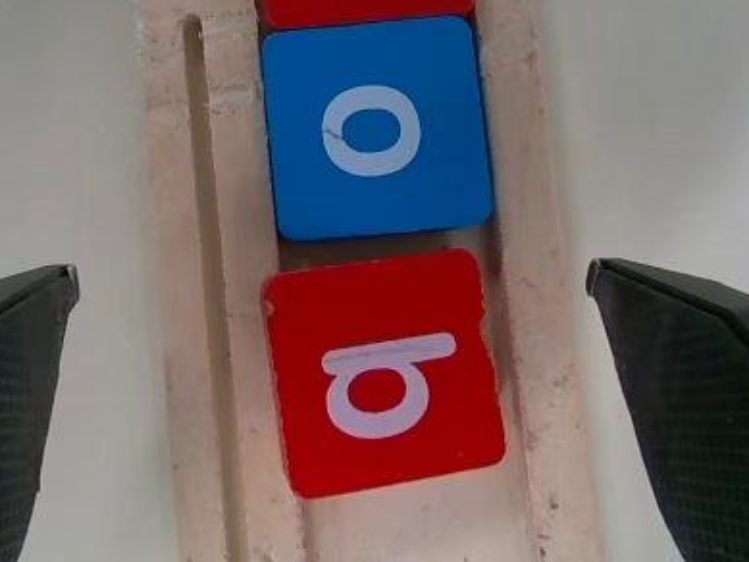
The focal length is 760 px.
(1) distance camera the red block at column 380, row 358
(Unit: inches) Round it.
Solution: 4 in
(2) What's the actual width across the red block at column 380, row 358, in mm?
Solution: 32 mm
